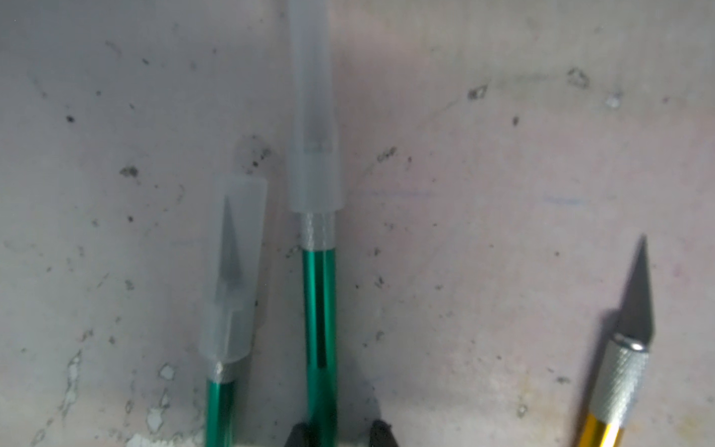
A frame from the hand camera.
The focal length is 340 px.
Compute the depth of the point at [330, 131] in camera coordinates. 0.076 m
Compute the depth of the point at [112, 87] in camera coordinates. 0.073 m
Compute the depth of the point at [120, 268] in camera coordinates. 0.081 m
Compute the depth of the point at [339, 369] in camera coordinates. 0.087 m
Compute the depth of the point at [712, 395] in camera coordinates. 0.092 m
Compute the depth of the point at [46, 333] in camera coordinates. 0.085 m
